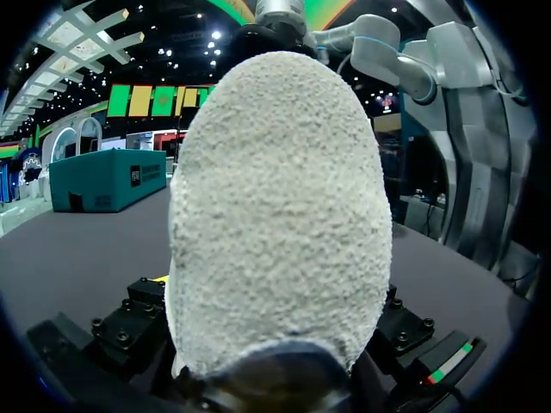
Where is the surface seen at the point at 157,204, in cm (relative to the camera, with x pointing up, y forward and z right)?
(0.4, 38.7, -27.6)

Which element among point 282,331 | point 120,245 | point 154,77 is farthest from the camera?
point 154,77

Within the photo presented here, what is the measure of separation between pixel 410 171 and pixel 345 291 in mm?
1476

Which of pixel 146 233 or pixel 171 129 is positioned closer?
pixel 146 233

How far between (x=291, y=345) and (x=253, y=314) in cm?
1.4

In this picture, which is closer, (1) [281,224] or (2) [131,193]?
(1) [281,224]

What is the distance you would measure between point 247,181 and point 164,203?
0.44 m

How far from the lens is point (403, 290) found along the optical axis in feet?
0.42

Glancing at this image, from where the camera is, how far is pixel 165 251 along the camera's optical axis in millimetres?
187

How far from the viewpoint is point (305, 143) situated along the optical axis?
0.05 m

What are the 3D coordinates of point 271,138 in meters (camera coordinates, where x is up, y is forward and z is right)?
(0.018, 0.046, 0.001)

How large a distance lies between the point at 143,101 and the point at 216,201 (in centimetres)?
609.8

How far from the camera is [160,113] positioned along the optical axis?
405.0cm

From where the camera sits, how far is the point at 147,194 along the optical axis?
1.511 feet

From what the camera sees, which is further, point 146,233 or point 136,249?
point 146,233

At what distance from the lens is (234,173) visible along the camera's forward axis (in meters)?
0.04

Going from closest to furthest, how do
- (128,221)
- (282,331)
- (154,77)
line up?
(282,331) < (128,221) < (154,77)

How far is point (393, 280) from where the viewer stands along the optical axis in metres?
0.15

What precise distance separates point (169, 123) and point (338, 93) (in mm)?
5596

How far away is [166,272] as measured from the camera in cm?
15.0

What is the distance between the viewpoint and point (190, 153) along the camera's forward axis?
0.05 metres

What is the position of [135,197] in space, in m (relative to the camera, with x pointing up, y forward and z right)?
(0.022, 0.384, -0.351)

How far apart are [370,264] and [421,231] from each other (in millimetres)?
1189
